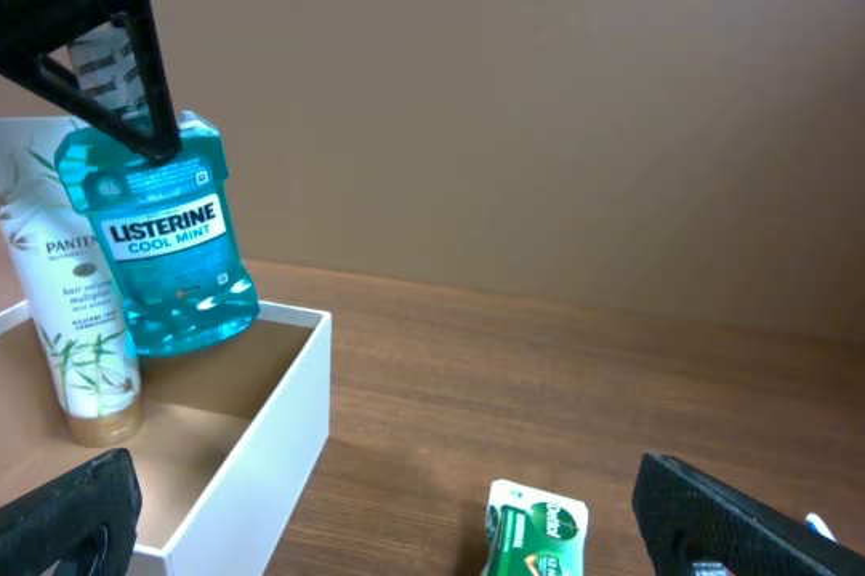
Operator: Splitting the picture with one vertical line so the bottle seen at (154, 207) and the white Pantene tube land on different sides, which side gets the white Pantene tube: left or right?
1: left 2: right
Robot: 1
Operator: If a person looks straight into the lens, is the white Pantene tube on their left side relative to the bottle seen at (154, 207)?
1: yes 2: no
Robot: 2
